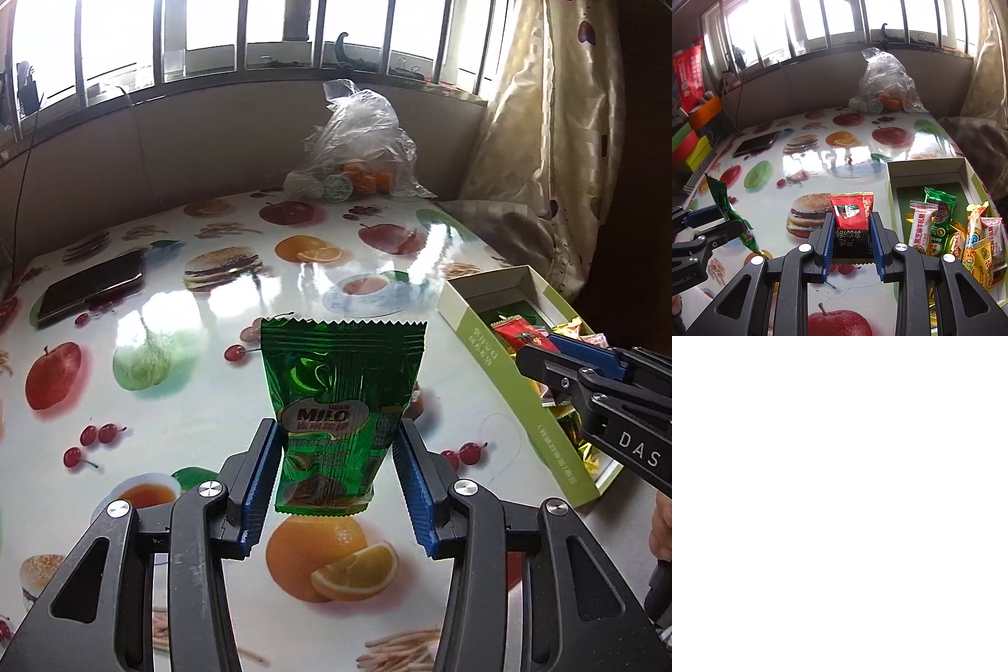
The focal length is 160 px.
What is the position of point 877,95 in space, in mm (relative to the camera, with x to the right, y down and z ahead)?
(106, -212, 422)

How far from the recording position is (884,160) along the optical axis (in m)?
0.298

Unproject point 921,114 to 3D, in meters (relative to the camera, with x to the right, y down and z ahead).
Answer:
(0.239, -0.162, 0.411)

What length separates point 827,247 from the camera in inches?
3.16

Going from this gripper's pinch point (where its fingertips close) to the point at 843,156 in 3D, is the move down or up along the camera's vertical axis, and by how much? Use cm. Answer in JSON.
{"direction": "up", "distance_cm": 6.7}

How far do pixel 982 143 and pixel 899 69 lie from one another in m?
0.376

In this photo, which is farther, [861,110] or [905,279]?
[861,110]

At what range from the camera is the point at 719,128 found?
57.6cm

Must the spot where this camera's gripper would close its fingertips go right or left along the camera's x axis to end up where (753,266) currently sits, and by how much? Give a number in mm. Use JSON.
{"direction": "left", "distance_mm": 54}

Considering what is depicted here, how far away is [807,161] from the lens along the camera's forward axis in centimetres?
33.9

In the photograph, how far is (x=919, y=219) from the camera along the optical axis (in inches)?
5.68

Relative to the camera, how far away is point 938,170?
0.233 meters

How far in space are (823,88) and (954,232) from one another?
0.577 meters

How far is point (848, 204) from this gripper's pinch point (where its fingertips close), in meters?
0.013

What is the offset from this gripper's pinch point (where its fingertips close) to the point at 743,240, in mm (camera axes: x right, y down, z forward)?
(-119, 35, 12)

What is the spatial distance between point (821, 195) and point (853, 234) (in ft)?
0.546

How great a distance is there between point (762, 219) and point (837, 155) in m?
0.197

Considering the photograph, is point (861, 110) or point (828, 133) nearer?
point (828, 133)

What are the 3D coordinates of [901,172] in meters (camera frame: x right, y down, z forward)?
(0.100, 0.007, 0.245)

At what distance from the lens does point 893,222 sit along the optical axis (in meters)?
0.185

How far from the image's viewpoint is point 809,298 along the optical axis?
144mm

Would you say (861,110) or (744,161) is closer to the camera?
(744,161)

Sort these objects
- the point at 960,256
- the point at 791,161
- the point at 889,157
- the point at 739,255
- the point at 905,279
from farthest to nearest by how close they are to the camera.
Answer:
the point at 791,161 > the point at 889,157 > the point at 739,255 > the point at 960,256 > the point at 905,279

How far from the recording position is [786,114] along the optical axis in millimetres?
601

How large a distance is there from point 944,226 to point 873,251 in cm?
14.0

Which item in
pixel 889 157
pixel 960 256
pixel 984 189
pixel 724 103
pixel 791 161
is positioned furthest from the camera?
pixel 724 103

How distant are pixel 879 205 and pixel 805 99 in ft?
1.655
